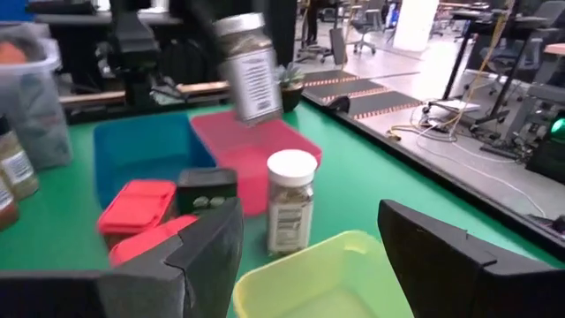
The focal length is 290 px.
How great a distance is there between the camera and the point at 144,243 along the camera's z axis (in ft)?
0.676

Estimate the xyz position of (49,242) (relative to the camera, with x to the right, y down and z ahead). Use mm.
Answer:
(-251, 87, 301)

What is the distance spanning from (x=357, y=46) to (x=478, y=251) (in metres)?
5.632

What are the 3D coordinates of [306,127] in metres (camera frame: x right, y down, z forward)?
(0.041, -0.067, 0.591)

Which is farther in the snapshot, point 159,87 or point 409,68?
point 409,68

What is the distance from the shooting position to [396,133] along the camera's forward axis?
8.477 feet

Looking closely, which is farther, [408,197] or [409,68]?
[409,68]

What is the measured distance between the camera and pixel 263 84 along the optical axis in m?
0.291

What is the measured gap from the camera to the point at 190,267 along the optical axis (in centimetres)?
6.1

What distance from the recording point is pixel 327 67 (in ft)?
14.287

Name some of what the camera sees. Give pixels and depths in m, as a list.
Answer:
- pink tray [265, 145]: 0.491 m

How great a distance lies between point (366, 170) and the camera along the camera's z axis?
46.6 cm

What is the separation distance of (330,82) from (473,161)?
2017 millimetres

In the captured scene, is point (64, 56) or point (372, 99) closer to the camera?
point (64, 56)

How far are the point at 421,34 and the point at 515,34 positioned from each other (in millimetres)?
2884

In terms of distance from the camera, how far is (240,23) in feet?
0.872

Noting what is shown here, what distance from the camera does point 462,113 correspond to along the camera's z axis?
9.145ft

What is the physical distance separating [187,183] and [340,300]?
0.179 meters
